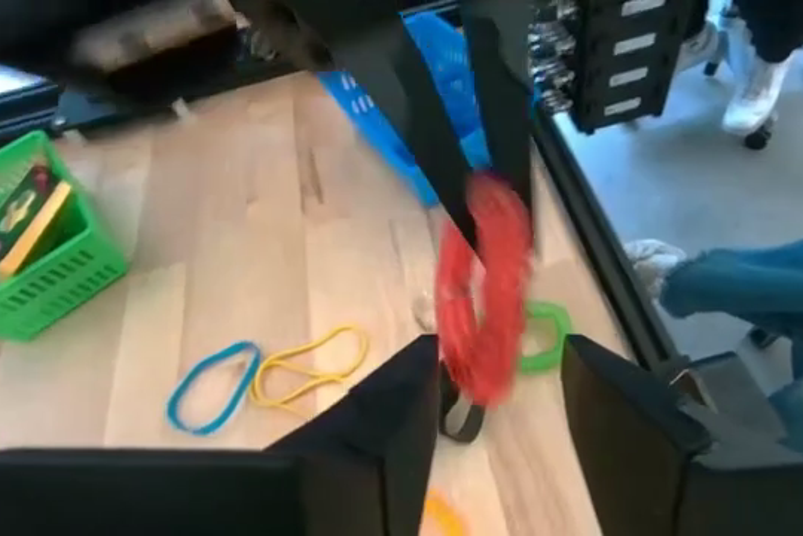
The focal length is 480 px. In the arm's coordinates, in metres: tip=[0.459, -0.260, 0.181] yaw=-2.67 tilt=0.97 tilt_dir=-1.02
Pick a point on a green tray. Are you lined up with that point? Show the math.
Green tray: pixel (31, 300)
Where the gripper would land if lowered vertically: (499, 356)
Offset right in the image ≈ -0.325 m
Offset up in the image ≈ 0.128 m
Image right, in the arm's axes = (cos(yaw), sin(yaw)) = (cos(-2.67), sin(-2.67)) = (-0.891, -0.454)
Image up, in the arm's axes = (-sin(yaw), cos(yaw)) = (0.454, -0.891)
Move = offset right * image right + offset up * image up = -0.325 * (-0.891, -0.454) + 0.128 * (0.454, -0.891) = (0.348, 0.034) m
Target = tip + move = (0.459, -0.260) + (0.348, 0.034) = (0.807, -0.226) m
Distance to move = sqrt(0.348^2 + 0.034^2) = 0.350 m
Lined up (within 0.02 m)? 0.350 >= 0.02, so no
